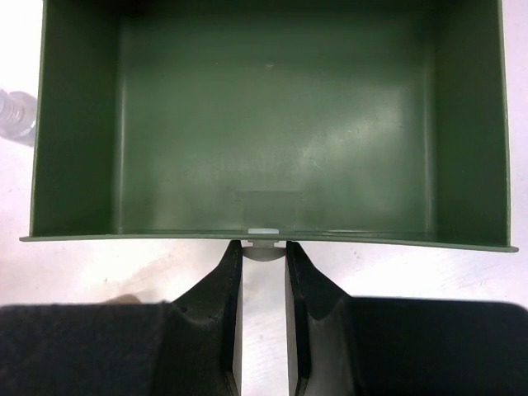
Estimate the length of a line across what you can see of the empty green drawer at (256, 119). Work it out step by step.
Physical size: about 18.6 cm
Endpoints: (39, 115), (506, 125)
Size in the image = sqrt((506 - 39)^2 + (125 - 115)^2) = 467 px
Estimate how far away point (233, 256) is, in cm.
12.3
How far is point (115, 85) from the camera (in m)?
0.185
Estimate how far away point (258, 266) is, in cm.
32.1
